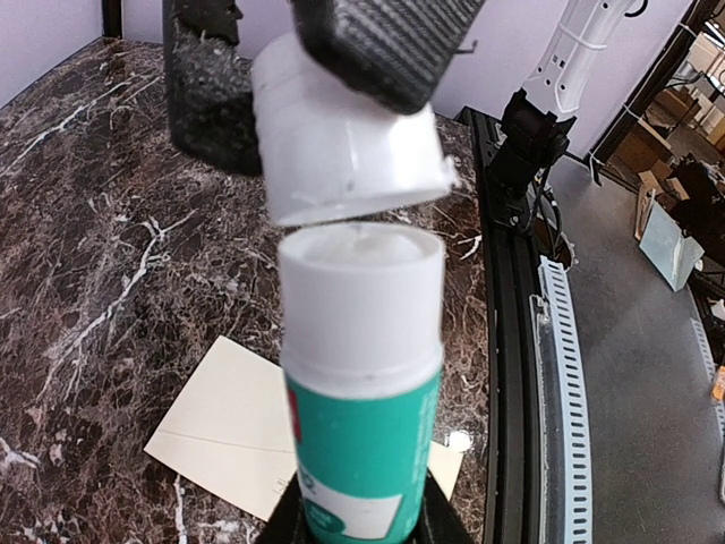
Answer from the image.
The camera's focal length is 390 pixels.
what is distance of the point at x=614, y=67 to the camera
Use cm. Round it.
51 centimetres

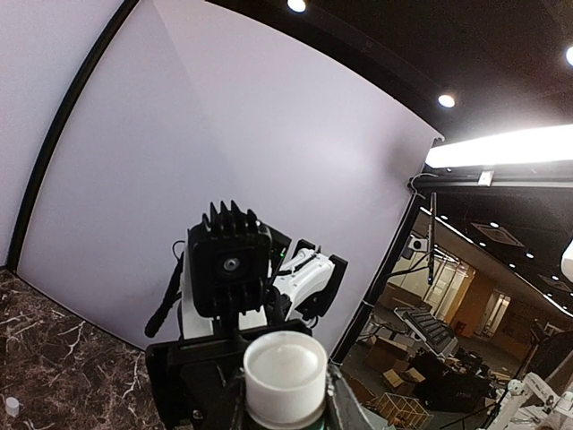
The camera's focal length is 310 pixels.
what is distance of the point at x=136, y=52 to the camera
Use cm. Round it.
71 centimetres

